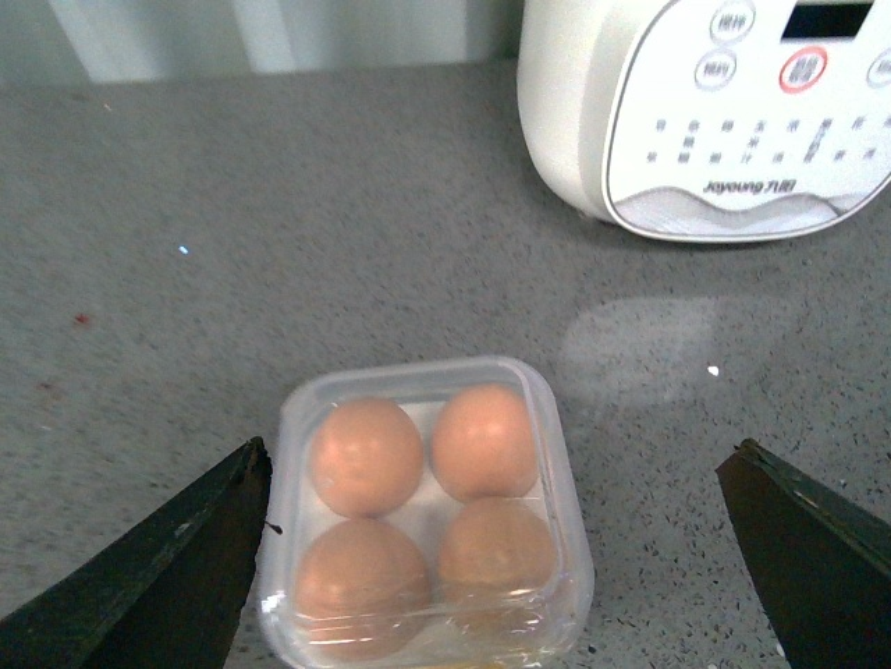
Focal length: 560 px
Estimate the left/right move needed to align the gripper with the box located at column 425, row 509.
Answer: 0.015m left
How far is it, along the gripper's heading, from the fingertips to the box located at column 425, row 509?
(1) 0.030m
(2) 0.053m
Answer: 2
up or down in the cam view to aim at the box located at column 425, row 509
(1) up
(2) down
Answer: 2
